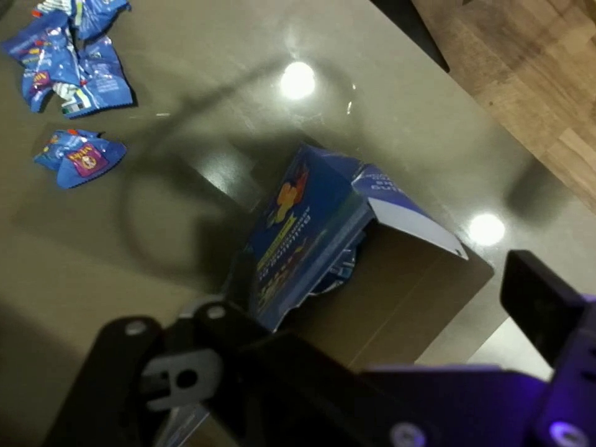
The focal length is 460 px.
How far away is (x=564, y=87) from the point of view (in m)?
1.339

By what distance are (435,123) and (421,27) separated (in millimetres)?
911

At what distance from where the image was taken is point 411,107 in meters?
0.428

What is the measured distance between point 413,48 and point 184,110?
0.709ft

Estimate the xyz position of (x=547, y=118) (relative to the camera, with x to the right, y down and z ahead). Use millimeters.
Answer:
(743, -313, 1357)

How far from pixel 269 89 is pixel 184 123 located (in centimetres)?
8.4

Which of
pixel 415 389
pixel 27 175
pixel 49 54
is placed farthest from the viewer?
pixel 27 175

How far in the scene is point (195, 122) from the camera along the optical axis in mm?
421

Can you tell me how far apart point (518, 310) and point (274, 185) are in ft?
1.018

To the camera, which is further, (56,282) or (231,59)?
(56,282)

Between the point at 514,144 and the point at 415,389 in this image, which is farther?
the point at 514,144

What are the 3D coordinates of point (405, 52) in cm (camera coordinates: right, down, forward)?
(9.8, -15.6, 41.6)

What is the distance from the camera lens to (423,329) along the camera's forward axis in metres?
0.228

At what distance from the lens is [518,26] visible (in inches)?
50.88

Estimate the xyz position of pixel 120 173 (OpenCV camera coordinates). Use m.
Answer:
(-0.166, -0.047, 0.427)

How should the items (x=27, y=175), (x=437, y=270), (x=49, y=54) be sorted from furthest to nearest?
(x=27, y=175) → (x=49, y=54) → (x=437, y=270)

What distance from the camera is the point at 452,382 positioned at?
0.093m

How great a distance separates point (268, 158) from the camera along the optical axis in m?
0.432

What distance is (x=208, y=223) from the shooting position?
0.443 metres

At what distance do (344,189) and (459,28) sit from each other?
1.212 metres

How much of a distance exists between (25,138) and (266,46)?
0.235 metres

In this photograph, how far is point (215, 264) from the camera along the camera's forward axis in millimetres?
453

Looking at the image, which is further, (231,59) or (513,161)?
(513,161)
